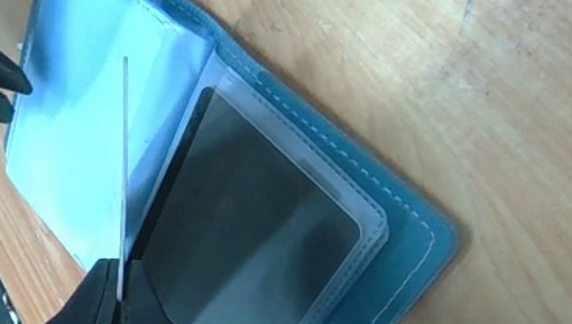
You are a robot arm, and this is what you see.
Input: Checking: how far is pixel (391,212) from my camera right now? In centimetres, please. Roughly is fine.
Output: Somewhere near 14 cm.
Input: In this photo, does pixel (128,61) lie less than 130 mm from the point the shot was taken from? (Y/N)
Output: N
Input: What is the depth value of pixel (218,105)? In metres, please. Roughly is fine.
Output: 0.16 m from the camera.
